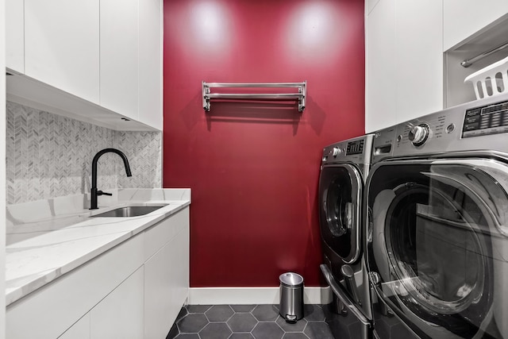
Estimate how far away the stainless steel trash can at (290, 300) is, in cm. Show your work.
Opposite edges: (291, 271), (291, 323)
Actual span ~ 37.7 cm
Apparent span = 323 - 271 = 52 px
Focal length ~ 230 px
Depth = focal length * actual span / apparent span = 230 * 37.7 / 52 = 166.8 cm
